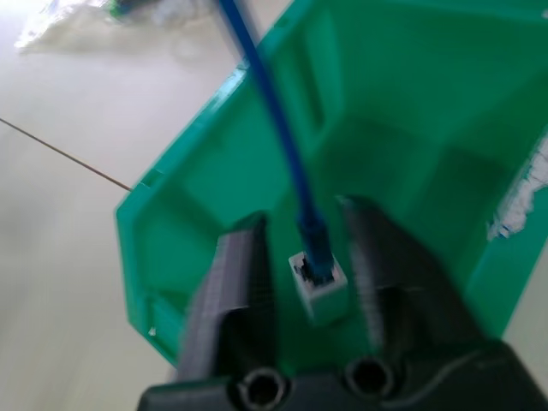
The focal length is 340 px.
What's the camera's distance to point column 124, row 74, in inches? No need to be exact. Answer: That's 15 inches.
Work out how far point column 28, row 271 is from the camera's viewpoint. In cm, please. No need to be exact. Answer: Approximately 27 centimetres.
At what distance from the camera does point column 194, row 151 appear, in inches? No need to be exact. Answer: It's roughly 6 inches from the lens.
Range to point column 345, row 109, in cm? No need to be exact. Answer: That's 24 centimetres.
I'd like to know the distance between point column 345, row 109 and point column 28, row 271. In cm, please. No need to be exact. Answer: Close to 28 centimetres.
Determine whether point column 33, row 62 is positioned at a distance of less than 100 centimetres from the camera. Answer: Yes
